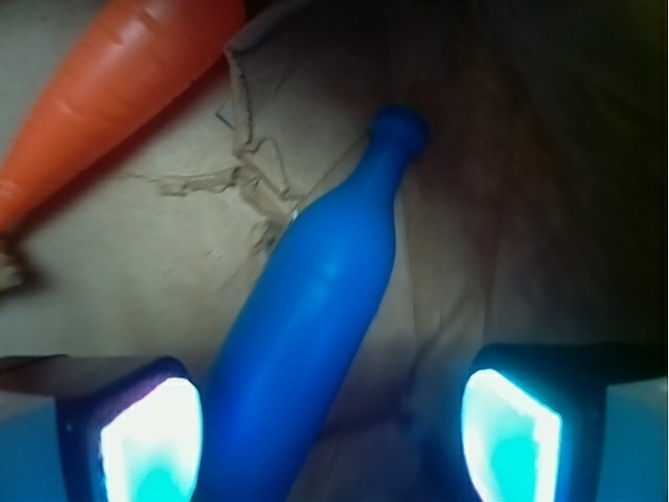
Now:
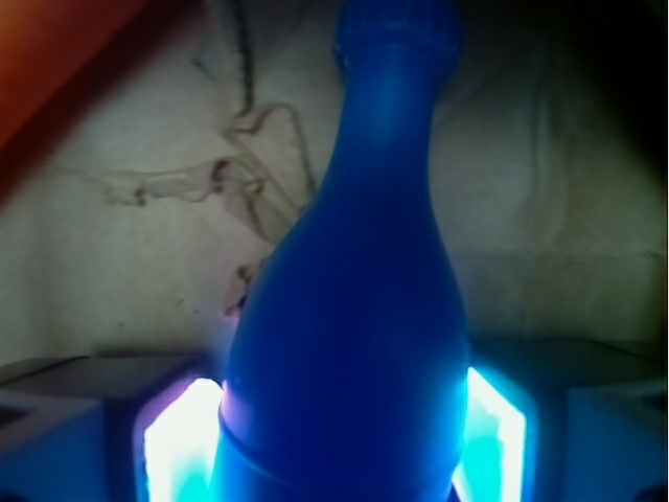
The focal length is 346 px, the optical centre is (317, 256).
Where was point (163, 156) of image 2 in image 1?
[198, 166]
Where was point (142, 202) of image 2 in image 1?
[184, 194]
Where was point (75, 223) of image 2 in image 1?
[139, 207]
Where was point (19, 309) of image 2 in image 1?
[93, 266]
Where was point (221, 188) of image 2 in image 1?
[234, 184]
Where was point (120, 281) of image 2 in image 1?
[169, 243]
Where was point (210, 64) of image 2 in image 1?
[225, 116]
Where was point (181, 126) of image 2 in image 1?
[209, 149]
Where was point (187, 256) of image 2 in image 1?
[212, 226]
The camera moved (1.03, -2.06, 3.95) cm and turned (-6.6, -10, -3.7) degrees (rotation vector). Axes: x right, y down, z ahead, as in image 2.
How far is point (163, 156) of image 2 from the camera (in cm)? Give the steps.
Same point in image 1: (198, 166)
Lens distortion: small
With the camera's turn undone = (198, 166) rotated by (6.6, 10, 3.7) degrees = (266, 121)
Disparity in x = 266 - 163 = 103 px
Pixels from centre = 266 - 317 = -51 px
Depth = (focal length * move right - pixels from centre * move ahead) / disparity = (346 * 1.03 - (-51) * 3.95) / 103 = (356.38 - (-201.45)) / 103 = 557.83 / 103 = 5.4 cm
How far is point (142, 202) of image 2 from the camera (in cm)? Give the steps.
Same point in image 1: (184, 194)
Lens distortion: small
With the camera's turn undone = (184, 194) rotated by (6.6, 10, 3.7) degrees = (252, 149)
Disparity in x = 252 - 142 = 110 px
Pixels from centre = 252 - 317 = -65 px
Depth = (focal length * move right - pixels from centre * move ahead) / disparity = (346 * 1.03 - (-65) * 3.95) / 110 = (356.38 - (-256.75)) / 110 = 613.13 / 110 = 5.6 cm
